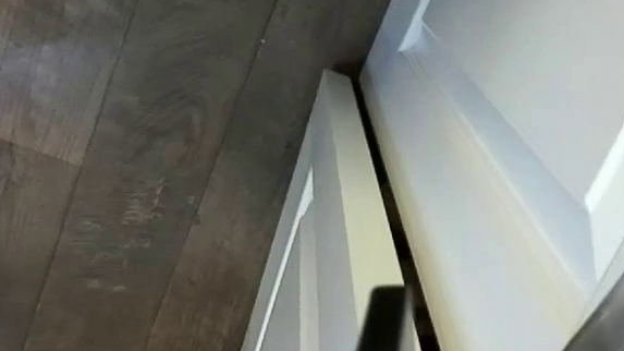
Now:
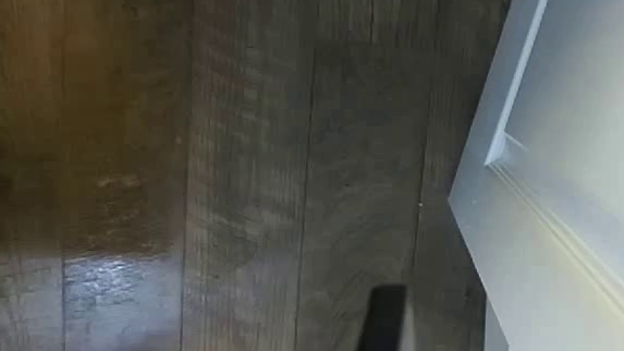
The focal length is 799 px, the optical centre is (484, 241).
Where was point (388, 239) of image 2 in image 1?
[219, 65]
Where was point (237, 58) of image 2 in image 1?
out of view
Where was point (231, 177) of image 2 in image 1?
out of view
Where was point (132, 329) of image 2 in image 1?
out of view
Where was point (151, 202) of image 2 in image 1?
out of view
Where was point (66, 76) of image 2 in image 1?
out of view
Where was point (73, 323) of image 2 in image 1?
out of view
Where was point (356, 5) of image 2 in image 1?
out of view
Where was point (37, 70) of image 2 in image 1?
out of view
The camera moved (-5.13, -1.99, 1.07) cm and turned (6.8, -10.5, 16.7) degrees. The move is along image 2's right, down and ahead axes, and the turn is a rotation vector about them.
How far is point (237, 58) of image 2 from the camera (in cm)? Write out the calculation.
In image 1: out of view, so can't triangulate
Depth ≈ 102.6 cm
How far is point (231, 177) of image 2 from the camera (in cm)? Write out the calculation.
In image 1: out of view, so can't triangulate
Depth ≈ 106.0 cm
